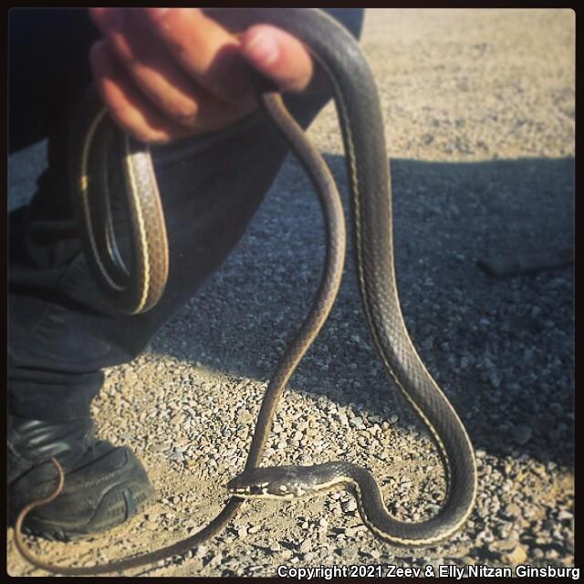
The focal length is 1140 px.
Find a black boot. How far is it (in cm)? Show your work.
Pixel: (85, 479)
Endpoints: (8, 453), (143, 505)
Size in pixels = sqrt((143 - 8)^2 + (505 - 453)^2) = 145 px
Actual size ≈ 12.3 cm
Depth = focal length * actual size / size in pixels = 1140 * 12.3 / 145 = 96.7 cm
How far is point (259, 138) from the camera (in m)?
0.935
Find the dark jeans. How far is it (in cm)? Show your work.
Pixel: (48, 224)
Endpoints: (41, 418), (333, 9)
Size in pixels = sqrt((333 - 41)^2 + (418 - 9)^2) = 503 px
Actual size ≈ 41.9 cm
Depth = focal length * actual size / size in pixels = 1140 * 41.9 / 503 = 95.0 cm
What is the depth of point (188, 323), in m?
1.133
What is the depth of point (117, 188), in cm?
89.8
